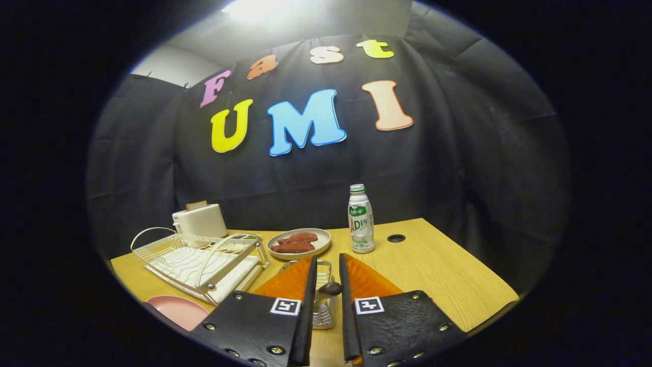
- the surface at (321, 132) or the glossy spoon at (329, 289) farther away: The surface at (321, 132).
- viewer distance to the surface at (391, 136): 24.1 inches.
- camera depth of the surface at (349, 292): 3.2 inches.
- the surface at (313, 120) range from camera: 26.0 inches.
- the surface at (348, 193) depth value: 26.2 inches.
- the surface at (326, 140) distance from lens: 25.9 inches.
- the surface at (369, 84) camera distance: 23.7 inches.
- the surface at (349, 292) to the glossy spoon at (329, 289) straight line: 0.7 inches.
